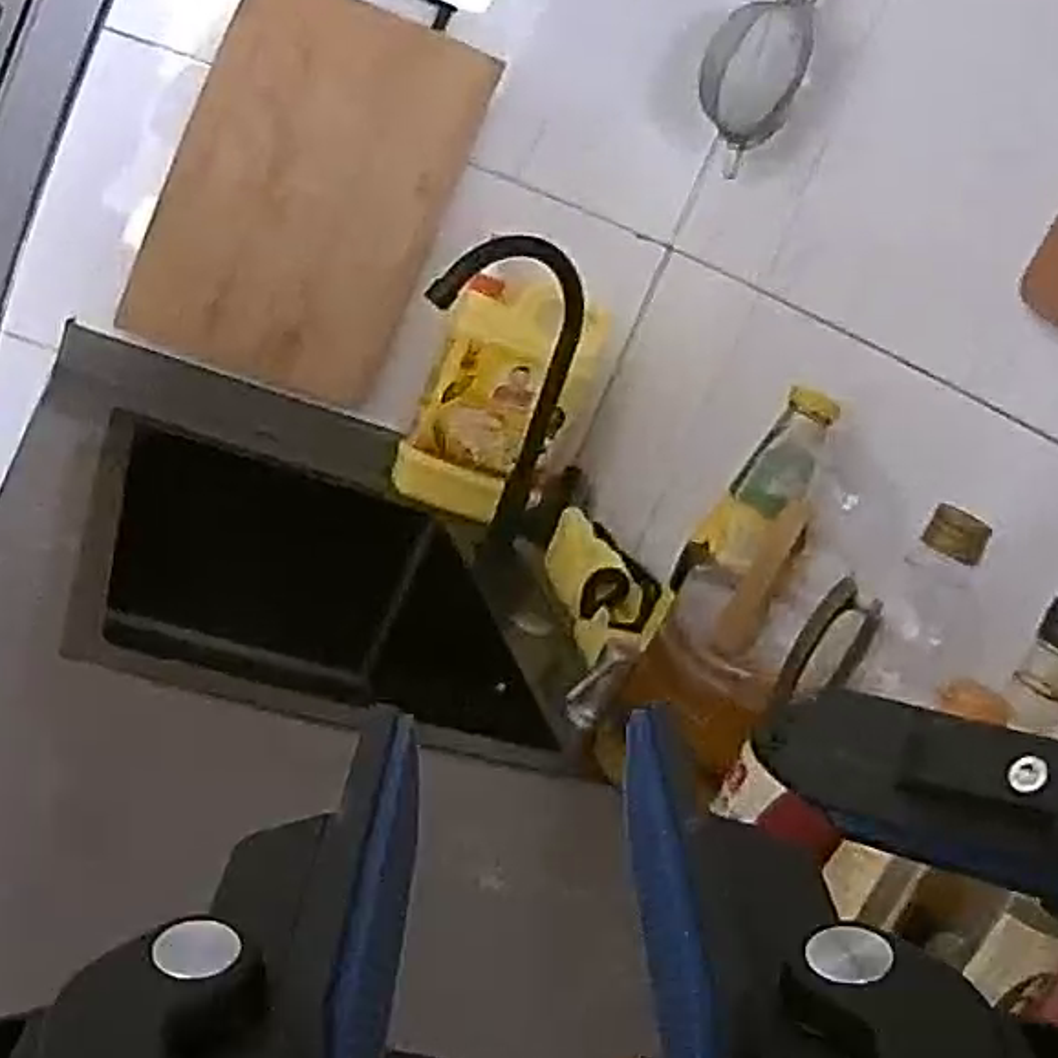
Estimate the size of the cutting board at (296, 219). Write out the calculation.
True size ≈ 36.4 cm
Edge pixels: (239, 371), (377, 9)
Size in pixels = sqrt((377 - 239)^2 + (371 - 9)^2) = 387 px
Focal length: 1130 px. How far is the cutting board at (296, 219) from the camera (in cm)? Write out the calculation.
Distance from the camera = focal length * true size / size in pixels = 1130 * 36.4 / 387 = 106.3 cm
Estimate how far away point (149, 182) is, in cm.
99.2
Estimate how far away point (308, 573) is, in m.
1.063
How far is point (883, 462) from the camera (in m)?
0.752
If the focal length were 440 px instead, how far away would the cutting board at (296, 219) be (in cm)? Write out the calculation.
Distance from the camera = focal length * true size / size in pixels = 440 * 36.4 / 387 = 41.4 cm
